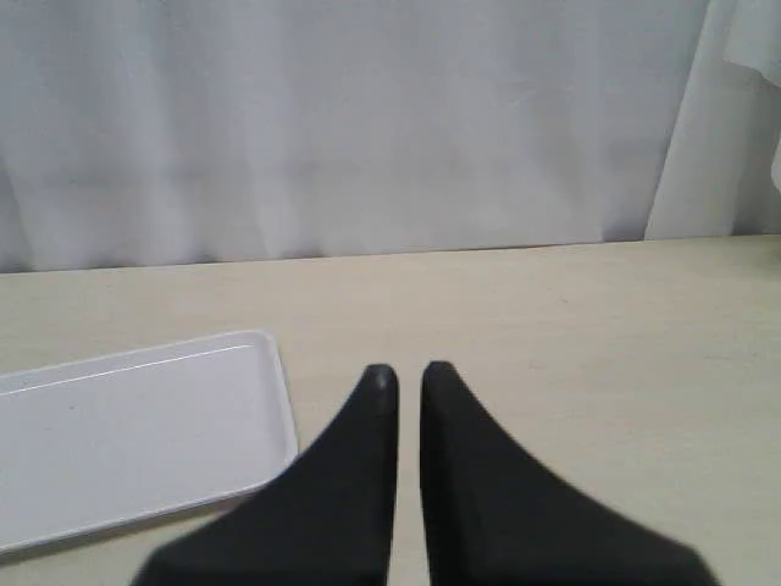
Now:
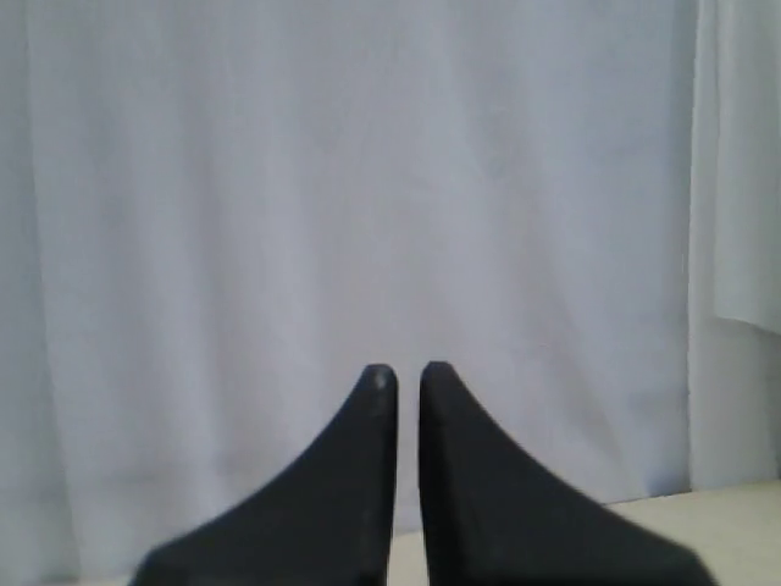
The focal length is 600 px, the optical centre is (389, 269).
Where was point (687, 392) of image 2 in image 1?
[668, 144]
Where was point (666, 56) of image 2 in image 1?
out of view
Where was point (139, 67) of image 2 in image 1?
out of view
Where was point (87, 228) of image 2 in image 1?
out of view
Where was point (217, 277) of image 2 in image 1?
out of view
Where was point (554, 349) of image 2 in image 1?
[543, 84]
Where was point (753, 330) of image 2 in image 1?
[755, 83]
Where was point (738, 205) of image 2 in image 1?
out of view
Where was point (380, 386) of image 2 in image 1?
on the gripper
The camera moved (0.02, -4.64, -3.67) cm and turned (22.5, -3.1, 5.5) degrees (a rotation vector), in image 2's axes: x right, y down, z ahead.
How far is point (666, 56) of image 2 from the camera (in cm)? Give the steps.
Same point in image 1: out of view, so can't triangulate
Depth by eye ≈ 64.9 cm
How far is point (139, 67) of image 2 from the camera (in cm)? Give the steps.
Same point in image 1: out of view, so can't triangulate
Depth by eye ≈ 64.1 cm
